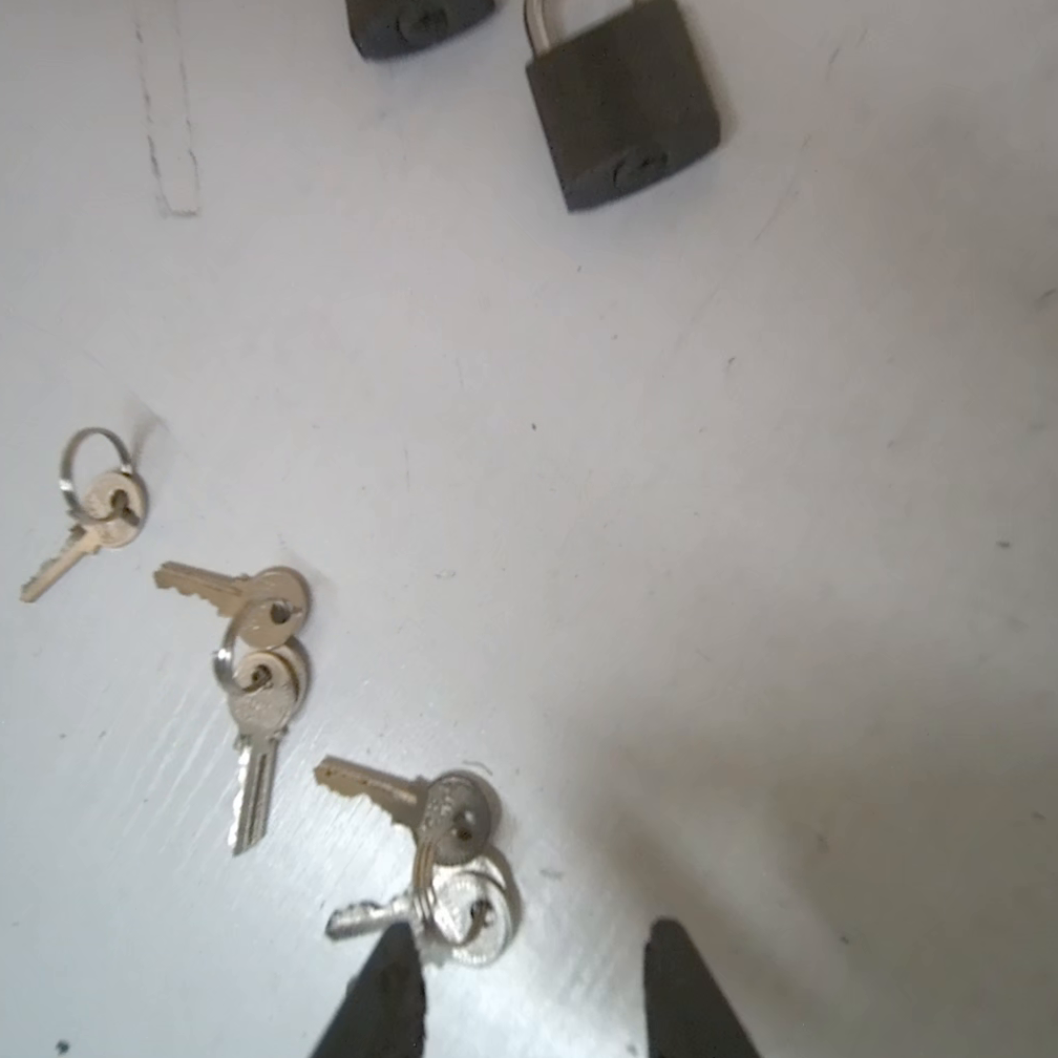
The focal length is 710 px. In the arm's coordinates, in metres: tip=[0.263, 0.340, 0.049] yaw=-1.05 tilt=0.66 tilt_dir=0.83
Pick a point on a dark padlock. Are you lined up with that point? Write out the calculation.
Dark padlock: at (617, 88)
Where the gripper would land if lowered straight down: (575, 877)
Error right in the picture ≈ 0.012 m
Error up in the picture ≈ 0.140 m
Picture right, in the arm's axes = (cos(yaw), sin(yaw)) = (cos(-1.05), sin(-1.05)) = (0.498, -0.867)
Picture up, in the arm's axes = (-sin(yaw), cos(yaw)) = (0.867, 0.498)
Move = error right × picture right + error up × picture up = 0.012 × (0.498, -0.867) + 0.140 × (0.867, 0.498) = (0.127, 0.059) m
Target = tip + move = (0.263, 0.340) + (0.127, 0.059) = (0.390, 0.399) m
Distance to move = √(0.127² + 0.059²) = 0.140 m
Lined up (within 0.02 m)? 0.140 ≥ 0.02, so no
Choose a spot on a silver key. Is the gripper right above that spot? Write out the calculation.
Silver key: at (268, 696)
Where the gripper would land if lowered straight down: (575, 877)
Error right in the picture ≈ -0.066 m
Error up in the picture ≈ 0.032 m
Picture right, in the arm's axes = (cos(yaw), sin(yaw)) = (cos(-1.05), sin(-1.05)) = (0.498, -0.867)
Picture up, in the arm's axes = (-sin(yaw), cos(yaw)) = (0.867, 0.498)
Move = error right × picture right + error up × picture up = -0.066 × (0.498, -0.867) + 0.032 × (0.867, 0.498) = (-0.005, 0.073) m
Target = tip + move = (0.263, 0.340) + (-0.005, 0.073) = (0.258, 0.413) m
Distance to move = √((-0.005)² + 0.073²) = 0.073 m
Lined up (within 0.02 m)? 0.073 ≥ 0.02, so no
